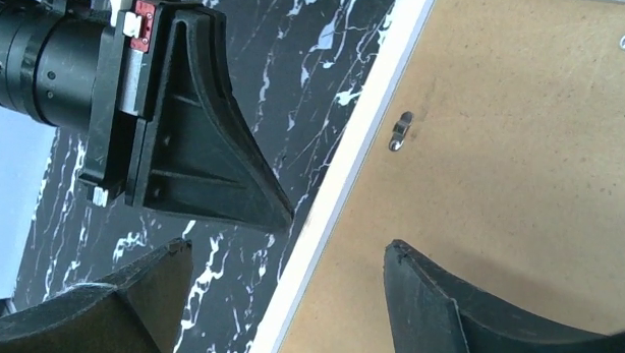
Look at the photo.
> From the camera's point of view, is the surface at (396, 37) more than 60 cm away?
no
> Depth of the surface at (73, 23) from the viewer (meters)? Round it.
I'd say 0.21 m.
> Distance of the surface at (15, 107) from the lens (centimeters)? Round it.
Somewhere near 21 cm.
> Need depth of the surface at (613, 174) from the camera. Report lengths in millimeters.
Maybe 182 mm.
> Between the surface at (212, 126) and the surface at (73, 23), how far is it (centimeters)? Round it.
About 8 cm apart.
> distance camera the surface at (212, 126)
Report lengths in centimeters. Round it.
22 cm, roughly.
